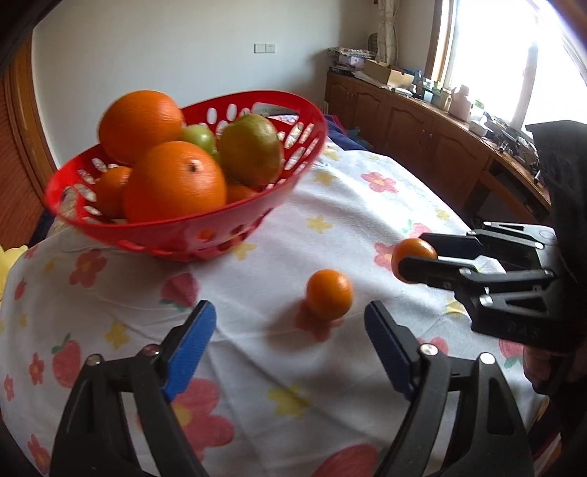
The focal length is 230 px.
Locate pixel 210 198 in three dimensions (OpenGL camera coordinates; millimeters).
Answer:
(-51, 28, -134)

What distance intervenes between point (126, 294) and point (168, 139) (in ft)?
0.489

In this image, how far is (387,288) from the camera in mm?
177

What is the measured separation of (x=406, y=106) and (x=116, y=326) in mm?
1557

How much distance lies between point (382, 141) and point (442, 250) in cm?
153.0

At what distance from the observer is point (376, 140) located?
1438 millimetres

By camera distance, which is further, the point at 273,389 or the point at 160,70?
the point at 160,70

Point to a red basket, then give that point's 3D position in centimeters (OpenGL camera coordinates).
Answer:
[176, 235], at (-5.5, 0.4, -9.8)

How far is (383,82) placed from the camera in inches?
45.58

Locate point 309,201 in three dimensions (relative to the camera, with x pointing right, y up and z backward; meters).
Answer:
(0.019, 0.046, -0.244)

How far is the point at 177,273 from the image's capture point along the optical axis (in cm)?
17.3

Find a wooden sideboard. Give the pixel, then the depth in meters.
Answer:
(422, 124), 1.026 meters

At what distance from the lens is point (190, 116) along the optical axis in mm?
233

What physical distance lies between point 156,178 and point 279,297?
120mm

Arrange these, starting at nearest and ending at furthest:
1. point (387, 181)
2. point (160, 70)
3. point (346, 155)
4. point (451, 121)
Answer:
point (387, 181) → point (346, 155) → point (451, 121) → point (160, 70)

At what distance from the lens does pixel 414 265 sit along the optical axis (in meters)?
0.127

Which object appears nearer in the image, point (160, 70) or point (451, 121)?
point (451, 121)

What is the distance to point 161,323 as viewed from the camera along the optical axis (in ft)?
0.468

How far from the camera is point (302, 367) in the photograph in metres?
0.133
